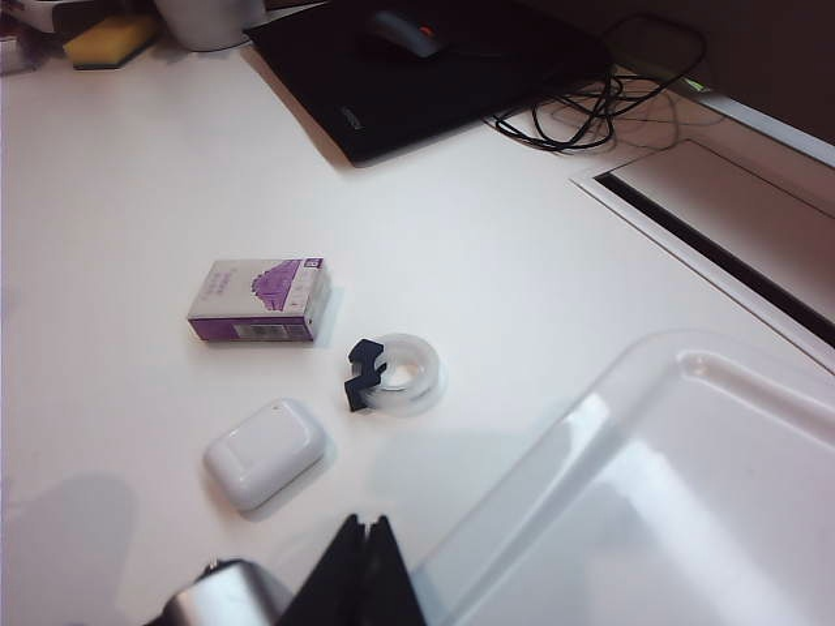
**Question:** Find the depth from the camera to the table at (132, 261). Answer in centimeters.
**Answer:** around 45.6 cm

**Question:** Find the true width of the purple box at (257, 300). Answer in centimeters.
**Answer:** around 5.5 cm

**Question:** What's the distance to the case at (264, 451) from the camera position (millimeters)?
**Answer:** around 293 mm

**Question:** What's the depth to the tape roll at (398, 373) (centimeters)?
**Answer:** around 33.4 cm

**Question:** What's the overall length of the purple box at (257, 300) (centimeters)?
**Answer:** around 8.1 cm

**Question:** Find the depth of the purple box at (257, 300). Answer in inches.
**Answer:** around 14.2 in

